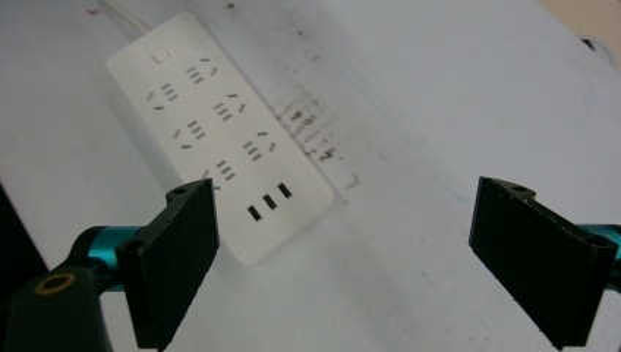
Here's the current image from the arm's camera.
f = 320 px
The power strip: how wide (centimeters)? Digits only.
8.4
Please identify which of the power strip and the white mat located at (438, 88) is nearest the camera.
power strip
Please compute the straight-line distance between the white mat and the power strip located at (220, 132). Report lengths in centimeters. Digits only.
19.8
